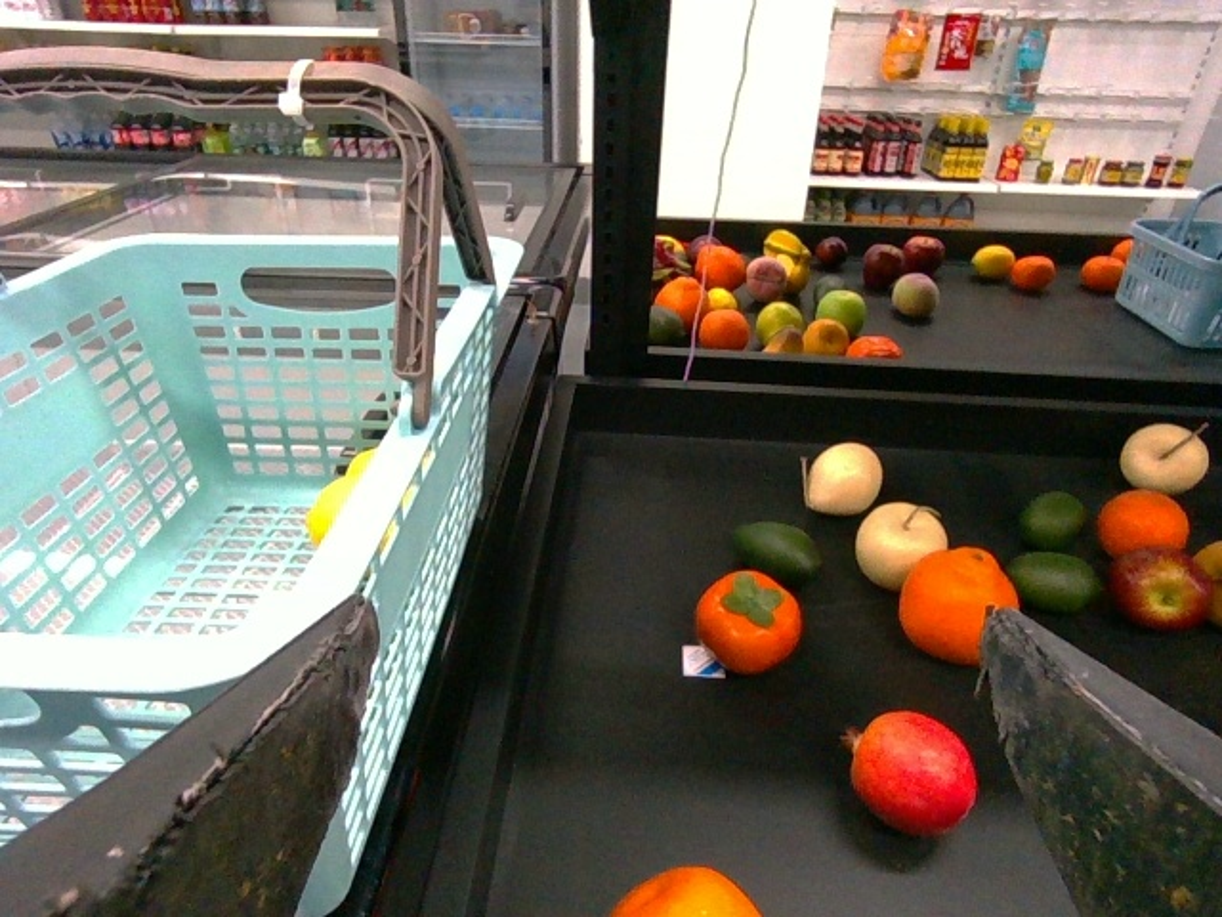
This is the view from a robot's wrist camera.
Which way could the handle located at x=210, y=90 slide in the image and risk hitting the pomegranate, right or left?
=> right
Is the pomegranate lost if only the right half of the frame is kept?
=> no
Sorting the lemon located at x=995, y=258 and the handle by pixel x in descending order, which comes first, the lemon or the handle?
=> the lemon
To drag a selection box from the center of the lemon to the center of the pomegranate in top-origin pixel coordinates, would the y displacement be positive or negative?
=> positive
